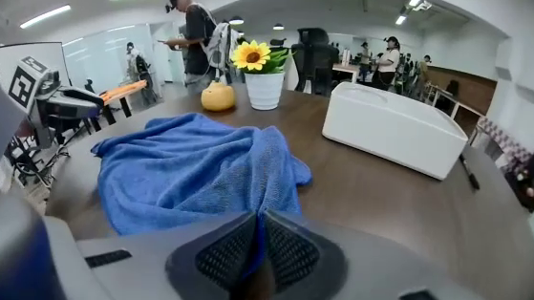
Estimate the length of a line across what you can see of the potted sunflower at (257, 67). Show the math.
Real span: about 15.6 cm
Opposite edges: (250, 102), (263, 43)
Span in pixels = sqrt((263 - 250)^2 + (102 - 43)^2) = 60 px
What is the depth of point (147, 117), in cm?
38.6
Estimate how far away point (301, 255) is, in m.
0.068
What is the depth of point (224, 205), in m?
0.130
